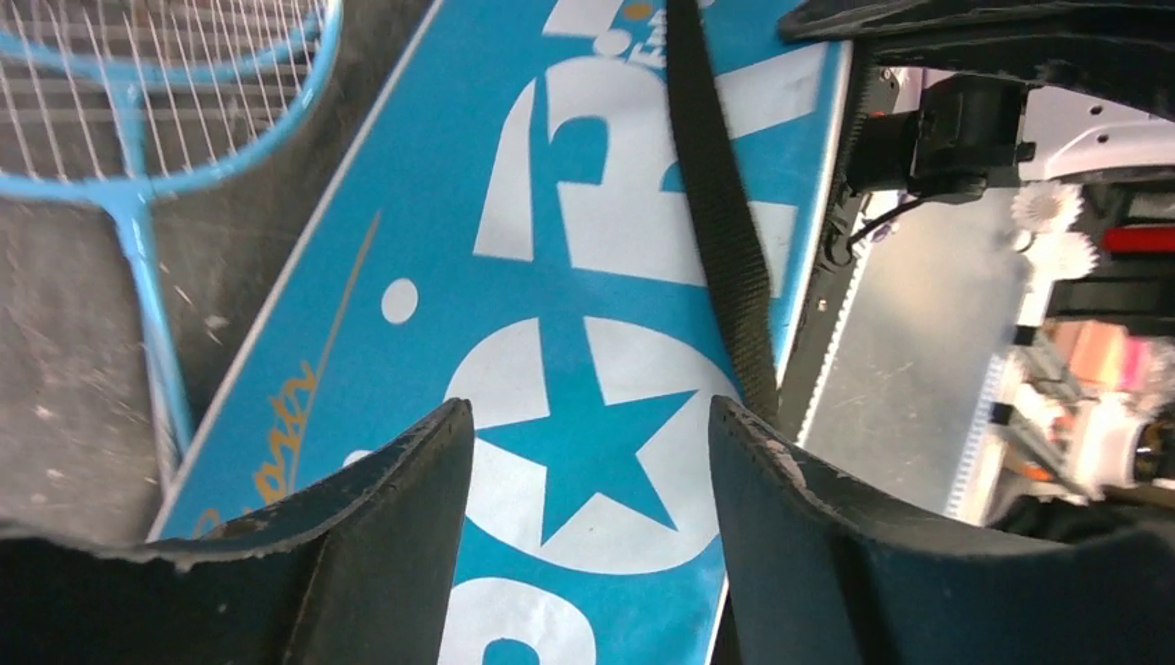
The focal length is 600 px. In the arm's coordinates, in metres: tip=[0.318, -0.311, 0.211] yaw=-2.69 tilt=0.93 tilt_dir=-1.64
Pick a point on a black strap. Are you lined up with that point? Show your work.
Black strap: at (714, 208)
Going straight down, the gripper lands at: (486, 373)
Gap right in the image ≈ 0.050 m
Gap up in the image ≈ 0.052 m
Image right, in the arm's axes = (cos(yaw), sin(yaw)) = (cos(-2.69), sin(-2.69)) = (-0.900, -0.436)
Image up, in the arm's axes = (-sin(yaw), cos(yaw)) = (0.436, -0.900)
Move = gap right × image right + gap up × image up = 0.050 × (-0.900, -0.436) + 0.052 × (0.436, -0.900) = (-0.022, -0.069) m
Goal = tip + move = (0.318, -0.311) + (-0.022, -0.069) = (0.296, -0.380) m
Distance to move = √((-0.022)² + (-0.069)²) = 0.072 m
Lined up (within 0.02 m)? 0.072 ≥ 0.02, so no
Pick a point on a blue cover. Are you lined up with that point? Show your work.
Blue cover: at (457, 208)
Going straight down, the gripper lands at: (486, 373)
Gap right in the image ≈ 0.001 m
Gap up in the image ≈ 0.056 m
Image right, in the arm's axes = (cos(yaw), sin(yaw)) = (cos(-2.69), sin(-2.69)) = (-0.900, -0.436)
Image up, in the arm's axes = (-sin(yaw), cos(yaw)) = (0.436, -0.900)
Move = gap right × image right + gap up × image up = 0.001 × (-0.900, -0.436) + 0.056 × (0.436, -0.900) = (0.024, -0.051) m
Goal = tip + move = (0.318, -0.311) + (0.024, -0.051) = (0.342, -0.362) m
Distance to move = √(0.024² + (-0.051)²) = 0.056 m
Lined up (within 0.02 m)? 0.056 ≥ 0.02, so no
